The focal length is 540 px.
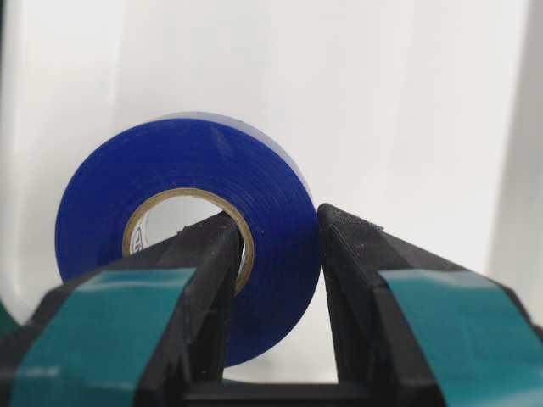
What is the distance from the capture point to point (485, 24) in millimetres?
207

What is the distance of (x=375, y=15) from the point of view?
0.212m

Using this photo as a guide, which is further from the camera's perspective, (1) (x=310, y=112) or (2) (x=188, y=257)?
(1) (x=310, y=112)

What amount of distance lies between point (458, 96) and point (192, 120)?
0.120 metres

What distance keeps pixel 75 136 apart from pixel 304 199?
0.381 ft

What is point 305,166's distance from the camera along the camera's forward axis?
0.220m

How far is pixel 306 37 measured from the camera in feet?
0.708

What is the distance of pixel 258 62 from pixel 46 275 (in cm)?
11.8

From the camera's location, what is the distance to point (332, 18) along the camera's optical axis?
214 mm

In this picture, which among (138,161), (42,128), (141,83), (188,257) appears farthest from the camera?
(141,83)

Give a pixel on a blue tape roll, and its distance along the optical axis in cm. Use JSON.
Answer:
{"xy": [280, 182], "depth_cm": 14.0}

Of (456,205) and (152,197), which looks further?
(456,205)

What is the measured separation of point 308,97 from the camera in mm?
217

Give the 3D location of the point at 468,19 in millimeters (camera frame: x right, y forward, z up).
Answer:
(76, 208, 65)

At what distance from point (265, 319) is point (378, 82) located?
10.9 cm

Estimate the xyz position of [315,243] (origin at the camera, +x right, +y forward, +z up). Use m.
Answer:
(0.013, 0.144, -0.013)

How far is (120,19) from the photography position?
222 mm

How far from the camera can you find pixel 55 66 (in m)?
0.205
